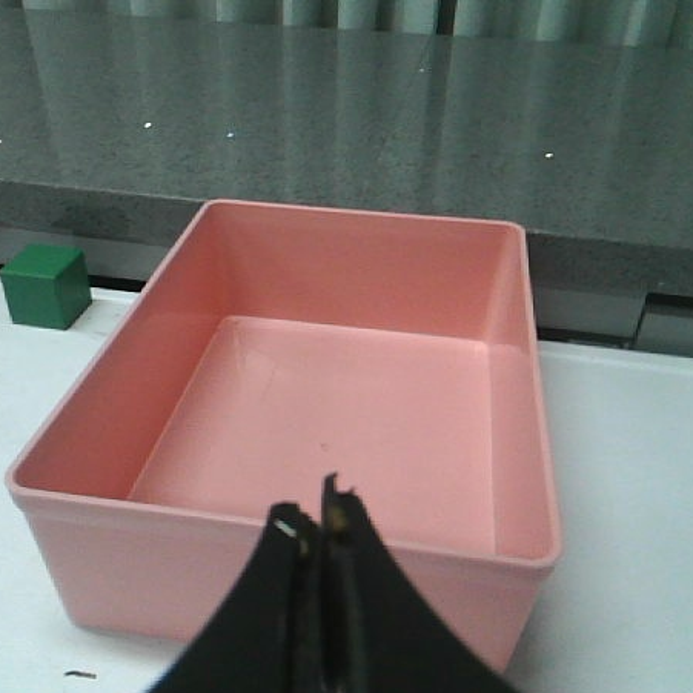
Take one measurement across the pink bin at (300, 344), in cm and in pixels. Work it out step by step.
Actual size ≈ 23.5 cm
Edge pixels: (61, 404), (547, 450)
Apparent size = √((547 - 61)² + (450 - 404)²) = 488 px
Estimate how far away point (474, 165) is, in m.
0.657
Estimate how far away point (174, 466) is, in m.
0.479
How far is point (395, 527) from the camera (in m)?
0.440
